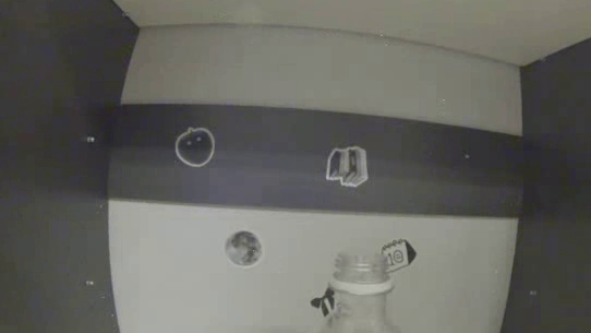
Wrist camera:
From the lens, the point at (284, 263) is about 39.0 centimeters away.
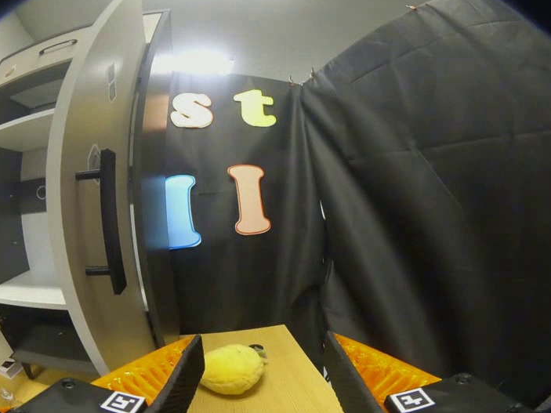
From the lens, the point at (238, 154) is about 101.1 centimeters away.
